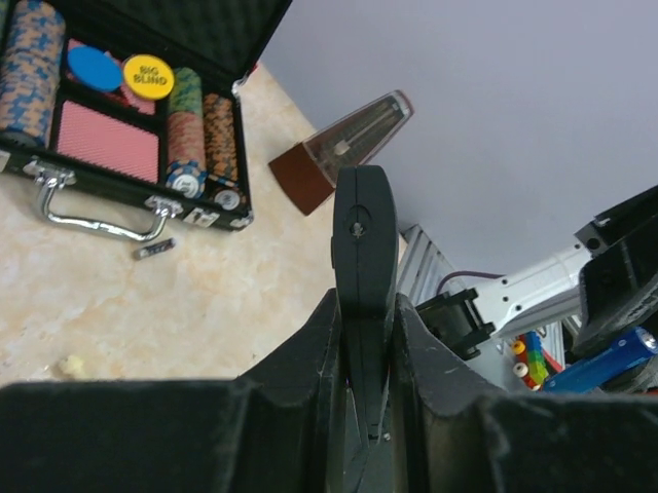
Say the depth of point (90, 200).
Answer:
42.8cm
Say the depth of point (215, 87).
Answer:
57.2cm
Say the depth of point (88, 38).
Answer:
48.4cm
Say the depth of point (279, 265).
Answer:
56.5cm
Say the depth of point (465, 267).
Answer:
88.9cm
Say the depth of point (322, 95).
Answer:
80.9cm
